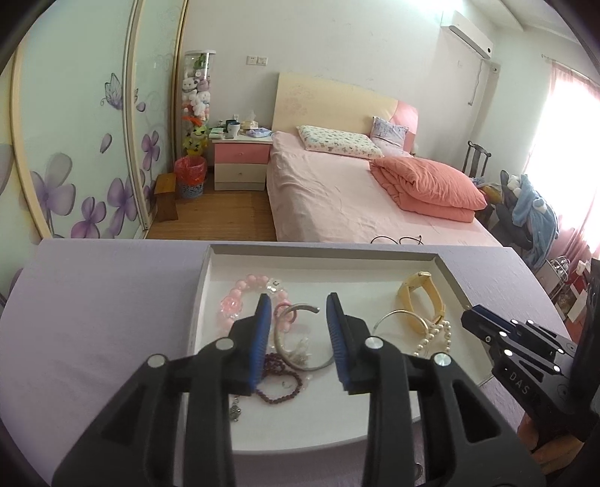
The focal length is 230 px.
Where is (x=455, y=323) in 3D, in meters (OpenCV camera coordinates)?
(0.215, 0.108, 0.249)

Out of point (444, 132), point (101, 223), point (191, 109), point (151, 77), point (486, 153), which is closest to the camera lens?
point (101, 223)

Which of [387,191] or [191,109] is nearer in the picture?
[387,191]

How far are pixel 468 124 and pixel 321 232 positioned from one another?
2917 millimetres

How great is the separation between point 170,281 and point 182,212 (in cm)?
148.8

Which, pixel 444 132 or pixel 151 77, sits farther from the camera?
pixel 444 132

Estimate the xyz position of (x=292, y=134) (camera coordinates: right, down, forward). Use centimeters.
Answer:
(-5.3, -97.5, 186.9)

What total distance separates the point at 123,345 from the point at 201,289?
106 millimetres

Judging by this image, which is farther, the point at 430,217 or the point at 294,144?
the point at 294,144

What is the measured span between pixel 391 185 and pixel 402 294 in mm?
1212

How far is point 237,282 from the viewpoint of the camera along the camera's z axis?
241 millimetres

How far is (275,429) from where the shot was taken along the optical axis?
14.0 centimetres

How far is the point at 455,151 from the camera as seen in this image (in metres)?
2.366

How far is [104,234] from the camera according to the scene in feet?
2.620

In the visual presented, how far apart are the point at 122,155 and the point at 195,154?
83.0 centimetres

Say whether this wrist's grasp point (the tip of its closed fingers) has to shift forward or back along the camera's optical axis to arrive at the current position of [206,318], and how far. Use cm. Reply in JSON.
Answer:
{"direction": "forward", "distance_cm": 7.4}

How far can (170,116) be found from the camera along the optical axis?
1506 millimetres

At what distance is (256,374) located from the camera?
0.225 ft

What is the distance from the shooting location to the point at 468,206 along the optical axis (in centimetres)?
115.7

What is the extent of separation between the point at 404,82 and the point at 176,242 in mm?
2526

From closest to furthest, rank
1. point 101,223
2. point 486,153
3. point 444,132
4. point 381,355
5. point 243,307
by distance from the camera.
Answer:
point 381,355, point 243,307, point 101,223, point 486,153, point 444,132

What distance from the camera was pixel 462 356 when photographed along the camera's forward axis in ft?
0.688

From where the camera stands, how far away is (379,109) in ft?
6.081

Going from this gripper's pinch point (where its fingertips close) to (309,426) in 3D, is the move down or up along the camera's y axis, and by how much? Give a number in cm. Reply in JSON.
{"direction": "down", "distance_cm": 11.5}

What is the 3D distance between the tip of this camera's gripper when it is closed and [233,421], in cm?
11.9

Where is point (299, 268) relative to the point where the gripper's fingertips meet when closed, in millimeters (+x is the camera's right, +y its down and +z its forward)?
(1, -6, 146)

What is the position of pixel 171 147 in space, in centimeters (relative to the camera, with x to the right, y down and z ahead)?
(-112.5, -85.9, 168.4)
